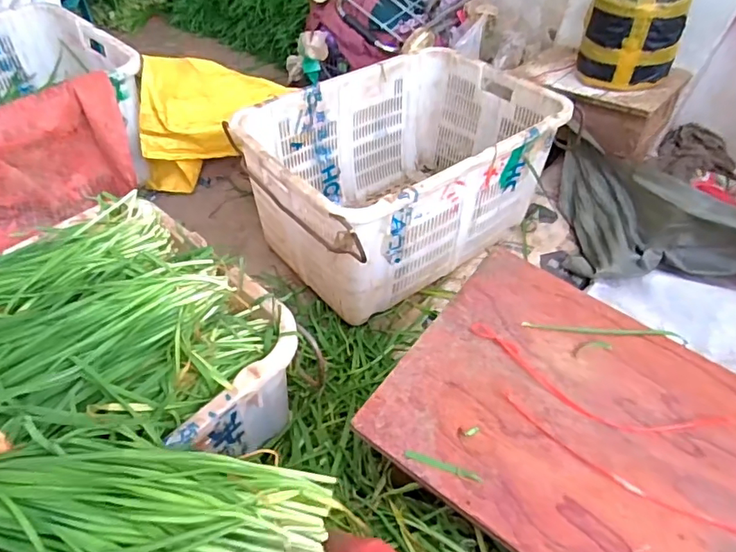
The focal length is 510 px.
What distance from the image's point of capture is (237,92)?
58.51 inches

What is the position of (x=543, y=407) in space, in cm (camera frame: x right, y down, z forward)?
(21.7, 16.2, 64.3)

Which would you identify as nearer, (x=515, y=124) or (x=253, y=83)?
(x=515, y=124)

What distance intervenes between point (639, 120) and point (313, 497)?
1432mm

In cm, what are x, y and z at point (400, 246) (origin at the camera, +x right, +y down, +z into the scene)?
(6.5, -6.1, 105.6)

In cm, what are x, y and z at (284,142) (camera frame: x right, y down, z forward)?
(-20.9, -33.3, 128.1)

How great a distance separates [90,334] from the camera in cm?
60.6

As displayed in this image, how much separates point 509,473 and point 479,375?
0.404 feet

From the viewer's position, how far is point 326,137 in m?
1.356

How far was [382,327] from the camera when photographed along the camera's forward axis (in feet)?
3.838

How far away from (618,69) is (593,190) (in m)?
0.335

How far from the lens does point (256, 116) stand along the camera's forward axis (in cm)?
118.3

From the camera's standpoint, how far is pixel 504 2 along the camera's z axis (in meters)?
2.091

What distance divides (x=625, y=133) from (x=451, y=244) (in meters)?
0.669

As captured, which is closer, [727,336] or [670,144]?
[727,336]

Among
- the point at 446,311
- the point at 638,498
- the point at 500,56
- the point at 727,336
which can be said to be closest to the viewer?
the point at 638,498

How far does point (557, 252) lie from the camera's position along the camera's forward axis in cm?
137.4

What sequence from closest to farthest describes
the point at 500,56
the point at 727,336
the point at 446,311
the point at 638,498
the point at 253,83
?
the point at 638,498, the point at 446,311, the point at 727,336, the point at 253,83, the point at 500,56

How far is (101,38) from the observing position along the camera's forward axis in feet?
4.371

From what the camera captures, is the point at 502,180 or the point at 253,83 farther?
the point at 253,83

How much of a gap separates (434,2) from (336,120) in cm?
65.6

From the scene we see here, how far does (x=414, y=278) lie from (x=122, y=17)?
1.789m

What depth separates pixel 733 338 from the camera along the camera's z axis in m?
1.179
